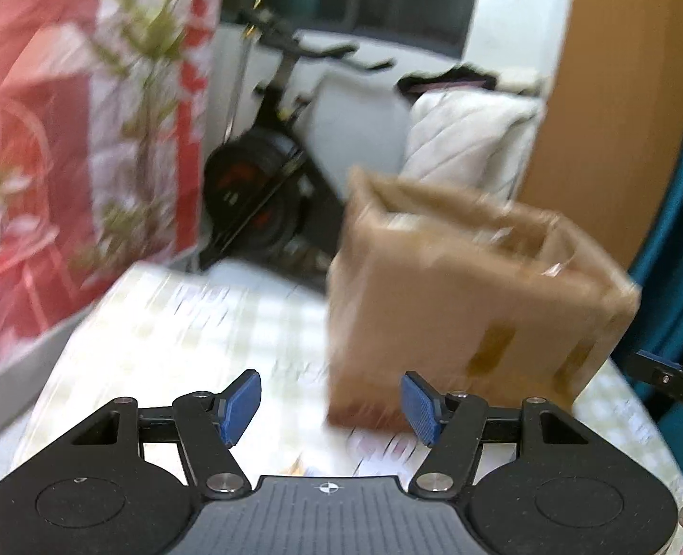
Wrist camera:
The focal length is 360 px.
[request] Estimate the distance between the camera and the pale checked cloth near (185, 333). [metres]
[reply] 0.424 meters
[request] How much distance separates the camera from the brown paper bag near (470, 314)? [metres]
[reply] 0.247 meters
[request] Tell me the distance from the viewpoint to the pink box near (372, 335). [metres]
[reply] no pink box in this image
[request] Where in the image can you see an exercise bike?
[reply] (261, 195)
